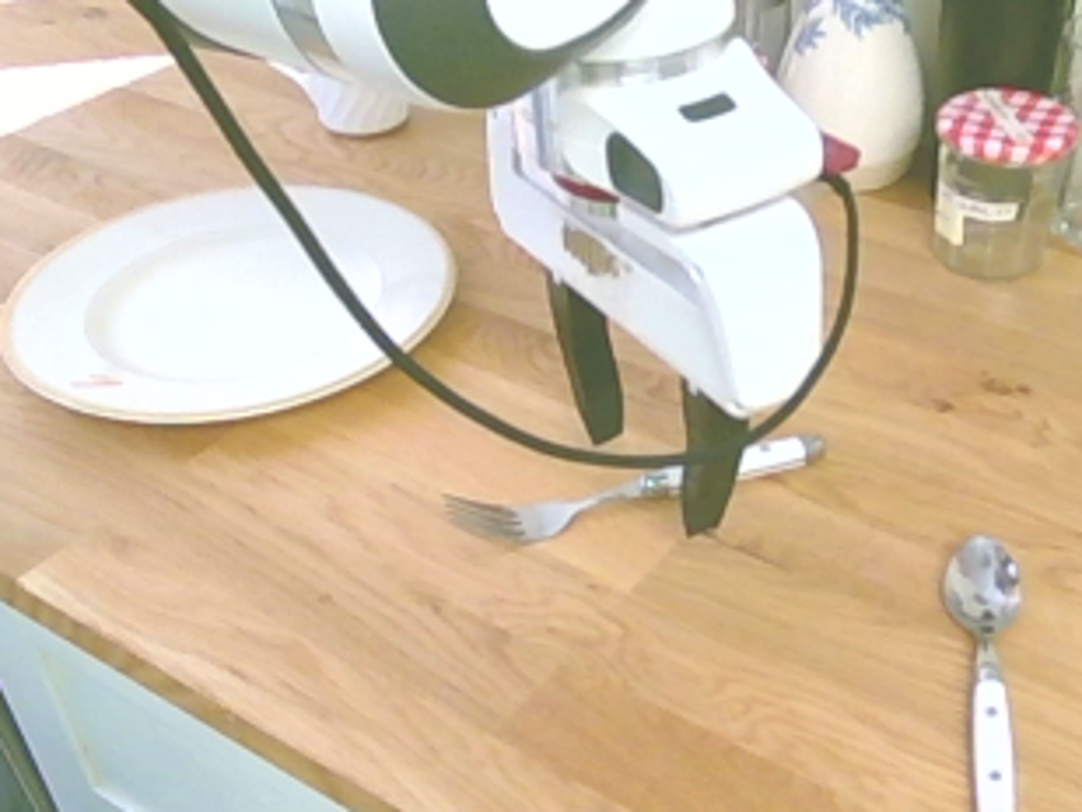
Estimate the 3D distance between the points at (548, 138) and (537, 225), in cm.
9.8
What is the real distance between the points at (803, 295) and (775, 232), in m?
0.03
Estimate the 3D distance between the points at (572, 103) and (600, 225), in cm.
7.7
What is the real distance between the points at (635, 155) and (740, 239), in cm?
4.6
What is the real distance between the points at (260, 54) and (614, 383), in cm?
25.0
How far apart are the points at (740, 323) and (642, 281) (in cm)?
6.8
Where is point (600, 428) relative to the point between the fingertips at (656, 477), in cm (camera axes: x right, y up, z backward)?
-2.7, 2.3, -2.0
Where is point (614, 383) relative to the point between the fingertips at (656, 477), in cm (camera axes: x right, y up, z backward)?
-2.0, 4.4, -1.1
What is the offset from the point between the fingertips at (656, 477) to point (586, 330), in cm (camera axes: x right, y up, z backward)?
-3.1, 6.7, 1.4
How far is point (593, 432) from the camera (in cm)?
65.9
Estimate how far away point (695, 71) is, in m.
0.49
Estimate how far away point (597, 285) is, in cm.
57.2
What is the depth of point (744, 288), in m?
0.48
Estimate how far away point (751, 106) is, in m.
0.49
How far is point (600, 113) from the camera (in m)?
0.48
